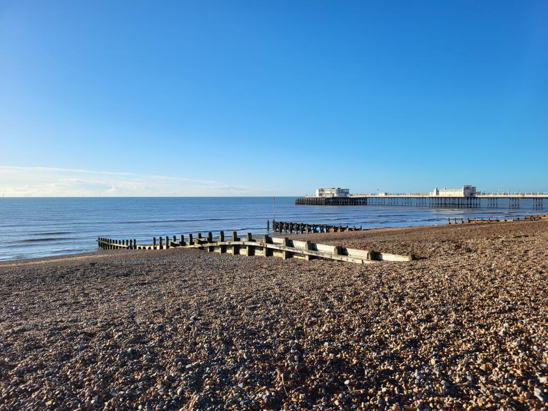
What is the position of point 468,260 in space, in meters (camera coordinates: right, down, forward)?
(5.35, 1.52, 9.86)

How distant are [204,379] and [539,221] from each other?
3817 centimetres

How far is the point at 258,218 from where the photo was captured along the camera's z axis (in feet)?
218

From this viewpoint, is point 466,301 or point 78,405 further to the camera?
point 466,301

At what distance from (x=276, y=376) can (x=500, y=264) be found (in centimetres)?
710

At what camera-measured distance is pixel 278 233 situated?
40.3 meters

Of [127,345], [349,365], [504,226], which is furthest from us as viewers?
[504,226]

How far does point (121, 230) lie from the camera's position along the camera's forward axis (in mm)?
47594

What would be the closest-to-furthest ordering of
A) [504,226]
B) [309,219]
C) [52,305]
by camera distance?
1. [52,305]
2. [504,226]
3. [309,219]

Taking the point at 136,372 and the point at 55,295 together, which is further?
the point at 55,295

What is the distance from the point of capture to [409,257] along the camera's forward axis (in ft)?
36.1

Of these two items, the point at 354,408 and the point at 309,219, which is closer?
the point at 354,408

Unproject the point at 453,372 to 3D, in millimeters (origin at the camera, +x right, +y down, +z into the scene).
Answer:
(2108, 1964, 4207)

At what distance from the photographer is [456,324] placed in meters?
5.48

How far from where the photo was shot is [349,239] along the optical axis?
2212 centimetres

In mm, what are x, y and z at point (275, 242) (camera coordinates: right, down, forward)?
(61, 1684, 16453)

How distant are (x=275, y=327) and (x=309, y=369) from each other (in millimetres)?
1482

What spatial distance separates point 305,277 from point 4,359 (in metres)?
6.82

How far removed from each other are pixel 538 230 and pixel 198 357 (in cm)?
2178

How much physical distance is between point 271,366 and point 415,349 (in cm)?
197

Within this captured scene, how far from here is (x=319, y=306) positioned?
22.8 ft

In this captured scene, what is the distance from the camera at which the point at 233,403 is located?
394cm

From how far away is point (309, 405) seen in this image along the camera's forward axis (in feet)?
12.6
